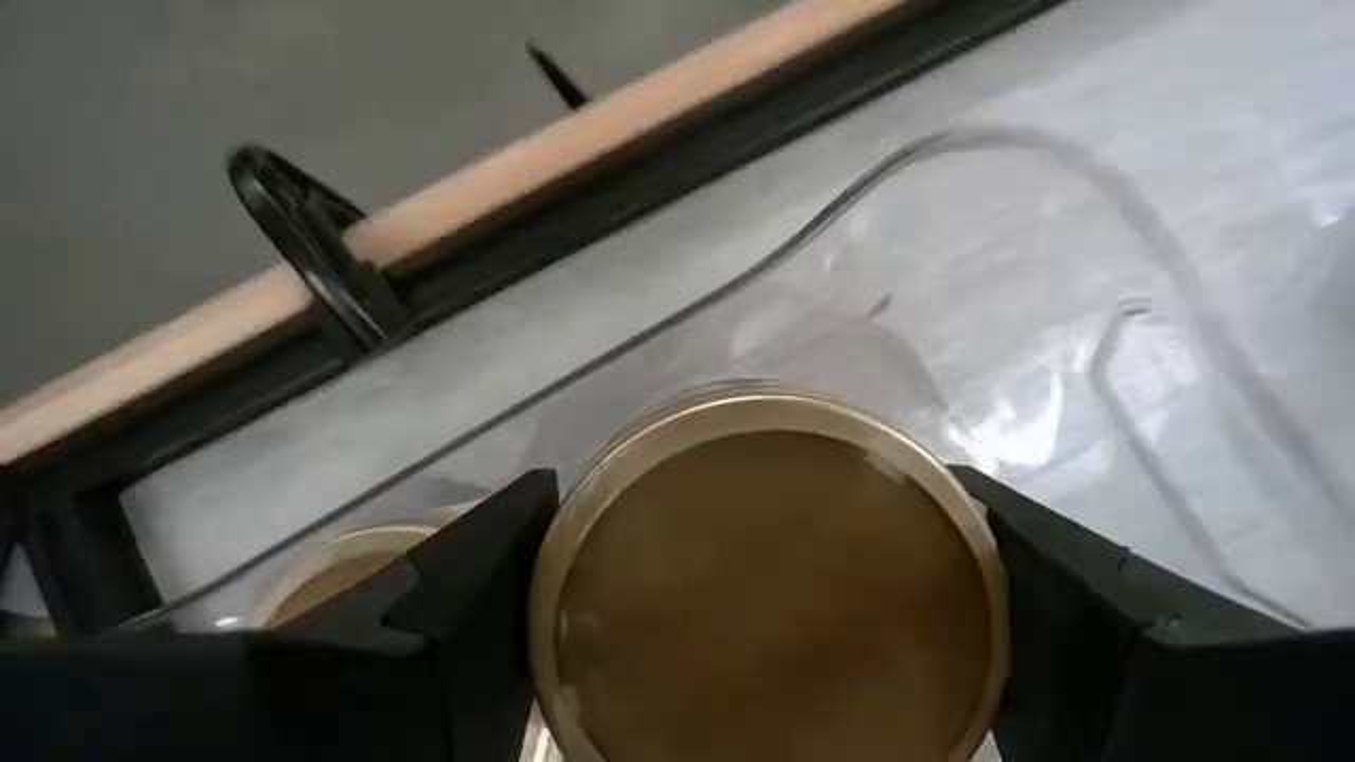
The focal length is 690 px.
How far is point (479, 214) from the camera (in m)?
0.224
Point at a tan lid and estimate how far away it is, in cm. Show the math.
Position in the image: (767, 576)
Endpoints: (536, 570), (1004, 570)
Span in the image = 1004 - 536 = 468 px
Physical span ≈ 5.6 cm
Distance from the camera = focal length · physical span / span in the image = 690 · 5.6 / 468 = 8.3 cm
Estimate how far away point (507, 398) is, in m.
0.232
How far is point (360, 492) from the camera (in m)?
0.232
